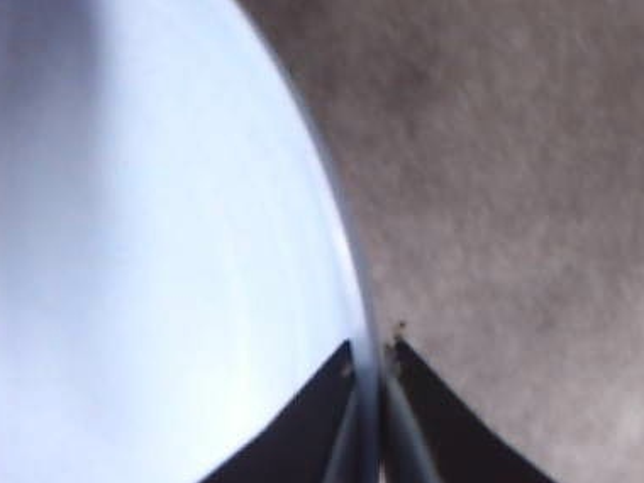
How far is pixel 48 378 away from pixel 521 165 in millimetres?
138

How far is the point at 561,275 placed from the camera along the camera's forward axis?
0.704ft

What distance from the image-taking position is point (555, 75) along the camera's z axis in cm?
21.3

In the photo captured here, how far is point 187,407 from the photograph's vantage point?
17.2cm

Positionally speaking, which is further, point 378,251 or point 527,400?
point 378,251

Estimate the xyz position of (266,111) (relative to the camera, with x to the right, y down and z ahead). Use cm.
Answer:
(-1.0, -2.4, 13.8)

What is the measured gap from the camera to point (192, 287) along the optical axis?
6.56 inches

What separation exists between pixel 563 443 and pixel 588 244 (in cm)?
5.7

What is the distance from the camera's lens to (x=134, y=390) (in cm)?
18.0

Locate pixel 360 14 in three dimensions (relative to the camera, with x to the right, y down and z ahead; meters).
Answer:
(0.012, -0.073, 0.243)

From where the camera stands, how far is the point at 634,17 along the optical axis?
20.2 cm

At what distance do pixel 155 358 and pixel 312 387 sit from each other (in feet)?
0.245

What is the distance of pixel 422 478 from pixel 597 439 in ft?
0.457

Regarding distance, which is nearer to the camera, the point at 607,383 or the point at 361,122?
the point at 607,383

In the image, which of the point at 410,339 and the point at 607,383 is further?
the point at 410,339

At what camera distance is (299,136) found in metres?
0.115

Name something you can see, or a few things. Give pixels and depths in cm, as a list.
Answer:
- plate (21,231): 19.1 cm

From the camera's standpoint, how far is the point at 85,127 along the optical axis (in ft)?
0.570
